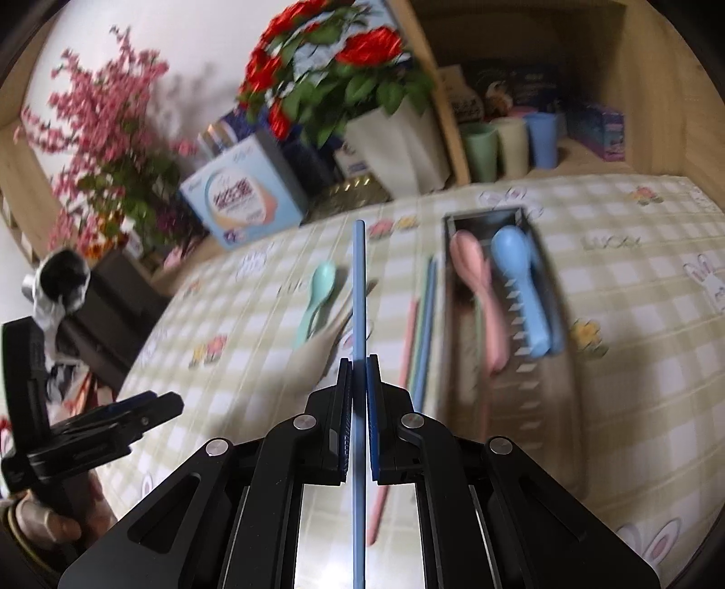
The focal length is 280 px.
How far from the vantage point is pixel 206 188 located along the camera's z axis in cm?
58.0

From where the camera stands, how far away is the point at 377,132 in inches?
14.77

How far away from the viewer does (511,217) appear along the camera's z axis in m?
0.27

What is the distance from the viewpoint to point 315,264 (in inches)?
16.33

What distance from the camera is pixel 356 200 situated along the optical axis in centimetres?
58.7

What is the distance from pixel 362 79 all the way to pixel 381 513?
0.47m

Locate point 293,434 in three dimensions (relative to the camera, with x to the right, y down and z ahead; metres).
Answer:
(-0.018, 0.038, 0.072)

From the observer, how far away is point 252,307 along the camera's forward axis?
0.41 metres

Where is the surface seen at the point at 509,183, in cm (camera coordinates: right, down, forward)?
(24.5, -18.9, 37.6)

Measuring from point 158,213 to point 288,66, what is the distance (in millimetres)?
887

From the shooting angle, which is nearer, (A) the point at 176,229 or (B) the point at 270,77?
(B) the point at 270,77

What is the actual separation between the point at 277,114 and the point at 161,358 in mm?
476

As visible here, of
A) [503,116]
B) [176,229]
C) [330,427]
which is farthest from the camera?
[176,229]

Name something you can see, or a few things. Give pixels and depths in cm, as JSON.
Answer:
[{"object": "pink spoon", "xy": [476, 280], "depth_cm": 24.7}, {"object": "blue chopstick", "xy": [359, 290], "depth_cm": 14.9}]

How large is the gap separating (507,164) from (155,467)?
0.74 metres

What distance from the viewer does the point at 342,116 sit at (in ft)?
1.11

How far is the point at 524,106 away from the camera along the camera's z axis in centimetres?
46.0
